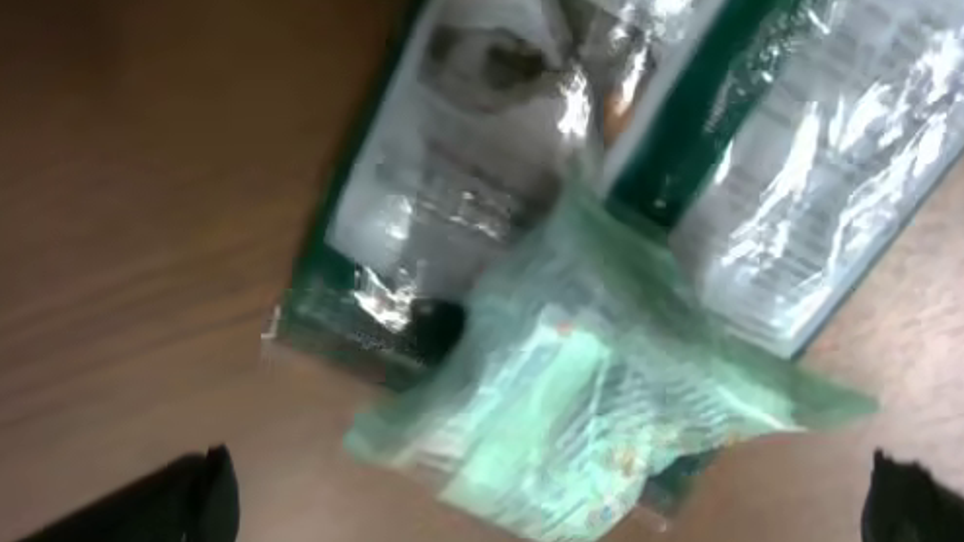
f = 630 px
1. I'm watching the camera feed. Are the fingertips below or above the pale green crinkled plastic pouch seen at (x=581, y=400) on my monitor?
below
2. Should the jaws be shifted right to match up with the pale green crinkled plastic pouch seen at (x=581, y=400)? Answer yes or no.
yes
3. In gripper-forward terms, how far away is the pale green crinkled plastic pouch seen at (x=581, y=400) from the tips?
4.6 cm
